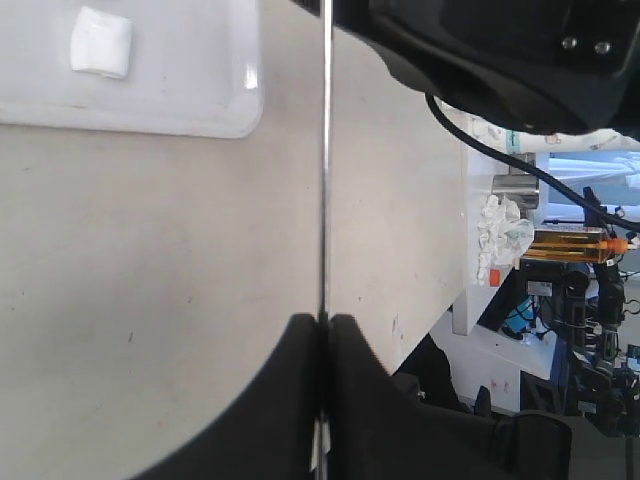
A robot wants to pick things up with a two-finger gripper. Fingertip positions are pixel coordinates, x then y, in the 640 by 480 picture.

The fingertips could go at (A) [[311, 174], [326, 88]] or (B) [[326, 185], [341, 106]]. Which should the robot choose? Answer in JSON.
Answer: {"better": "A", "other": "misses"}

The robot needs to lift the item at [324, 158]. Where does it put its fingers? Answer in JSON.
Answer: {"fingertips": [[307, 136], [331, 101]]}

